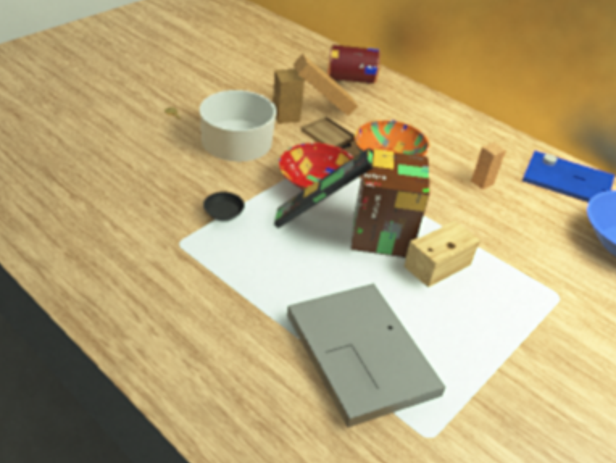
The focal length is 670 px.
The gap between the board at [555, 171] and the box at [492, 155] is 5.7 cm.
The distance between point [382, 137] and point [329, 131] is 10.6 cm.
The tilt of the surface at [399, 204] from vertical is 0 degrees.
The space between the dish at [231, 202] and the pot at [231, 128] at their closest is 11.0 cm.
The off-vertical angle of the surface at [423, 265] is 1 degree.
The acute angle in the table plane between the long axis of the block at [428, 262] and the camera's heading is 48 degrees.
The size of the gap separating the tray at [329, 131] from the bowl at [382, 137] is 2.5 cm.
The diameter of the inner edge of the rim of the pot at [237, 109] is 13.6 cm.
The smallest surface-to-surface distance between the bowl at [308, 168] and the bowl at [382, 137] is 3.2 cm.
